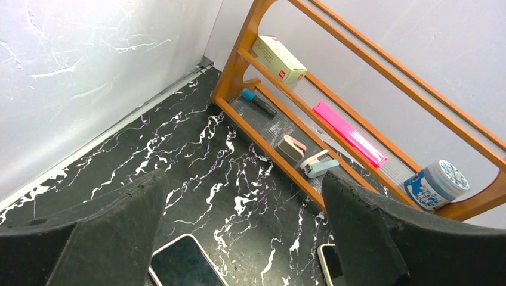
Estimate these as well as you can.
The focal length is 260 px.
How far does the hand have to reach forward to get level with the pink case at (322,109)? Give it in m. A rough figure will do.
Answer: Around 0.28 m forward.
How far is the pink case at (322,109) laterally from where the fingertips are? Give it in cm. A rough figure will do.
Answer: 14 cm to the right, more or less.
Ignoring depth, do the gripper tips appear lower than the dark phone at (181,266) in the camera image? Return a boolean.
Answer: False.
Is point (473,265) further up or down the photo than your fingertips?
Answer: Point (473,265) is further down in the photo.
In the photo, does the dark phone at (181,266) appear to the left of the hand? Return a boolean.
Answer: true
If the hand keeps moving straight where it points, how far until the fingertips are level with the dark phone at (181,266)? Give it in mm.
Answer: Roughly 16 mm ahead of the tips.
